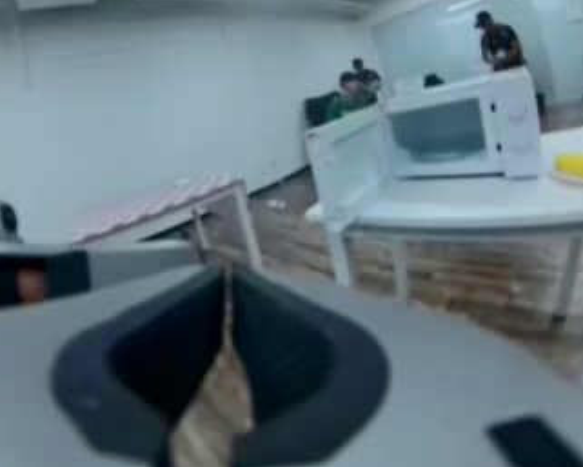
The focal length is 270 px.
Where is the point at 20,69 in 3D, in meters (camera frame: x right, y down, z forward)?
(-2.729, -1.447, 1.556)

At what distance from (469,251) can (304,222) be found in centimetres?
141.0

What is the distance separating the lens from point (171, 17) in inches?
97.32

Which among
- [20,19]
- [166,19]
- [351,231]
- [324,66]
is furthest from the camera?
[324,66]

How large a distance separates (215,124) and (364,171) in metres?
2.973

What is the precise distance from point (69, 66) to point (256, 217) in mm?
2720

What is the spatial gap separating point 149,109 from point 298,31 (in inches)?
121.35

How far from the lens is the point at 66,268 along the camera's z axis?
0.099 meters

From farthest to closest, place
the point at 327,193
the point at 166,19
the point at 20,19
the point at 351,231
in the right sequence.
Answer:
the point at 166,19 > the point at 20,19 > the point at 351,231 > the point at 327,193

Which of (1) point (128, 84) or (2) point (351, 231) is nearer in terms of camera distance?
(2) point (351, 231)

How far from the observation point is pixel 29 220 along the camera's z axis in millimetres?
2053

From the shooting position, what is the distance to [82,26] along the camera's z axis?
5.971ft

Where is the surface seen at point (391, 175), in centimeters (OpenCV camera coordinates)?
(32.5, -17.1, 88.0)

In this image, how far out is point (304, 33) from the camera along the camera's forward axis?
399.8 centimetres

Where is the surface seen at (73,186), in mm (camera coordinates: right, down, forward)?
(-2228, -339, 2268)

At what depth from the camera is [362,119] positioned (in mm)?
719

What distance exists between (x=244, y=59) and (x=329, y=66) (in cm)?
195.2

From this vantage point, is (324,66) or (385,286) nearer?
(385,286)

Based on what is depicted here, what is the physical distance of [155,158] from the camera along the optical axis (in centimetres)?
279.5

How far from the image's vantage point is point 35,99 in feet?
5.767

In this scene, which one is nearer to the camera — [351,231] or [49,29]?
[351,231]

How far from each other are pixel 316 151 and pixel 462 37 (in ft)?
18.762

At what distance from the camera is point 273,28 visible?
3552 mm
